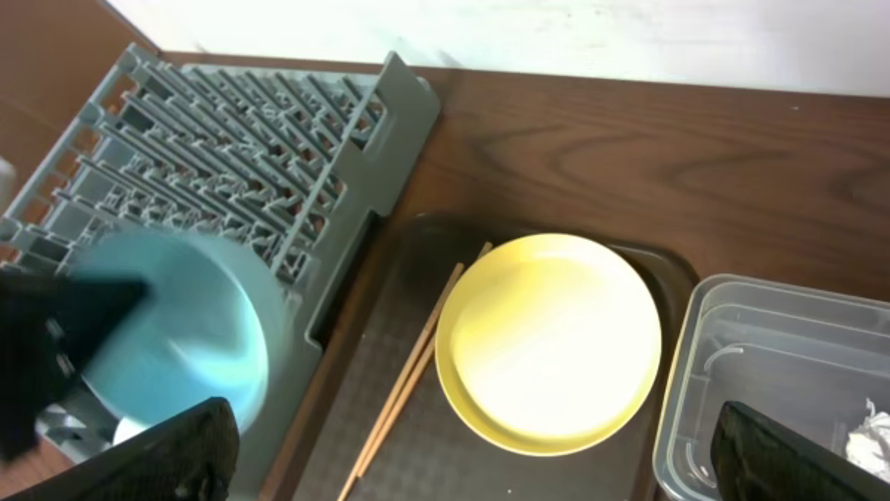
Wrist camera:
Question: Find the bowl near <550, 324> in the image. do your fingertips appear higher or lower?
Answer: Lower

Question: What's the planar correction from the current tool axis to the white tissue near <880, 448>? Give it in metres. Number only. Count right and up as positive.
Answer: (+0.252, -0.152)

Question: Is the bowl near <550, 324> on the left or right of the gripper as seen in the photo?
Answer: right

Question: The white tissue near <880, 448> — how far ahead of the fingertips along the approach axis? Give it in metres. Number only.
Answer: 0.150

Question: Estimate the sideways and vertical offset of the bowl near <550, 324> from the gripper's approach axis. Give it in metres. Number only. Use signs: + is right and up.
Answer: (+0.068, -0.147)

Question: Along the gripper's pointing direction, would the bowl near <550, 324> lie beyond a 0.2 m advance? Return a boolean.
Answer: True

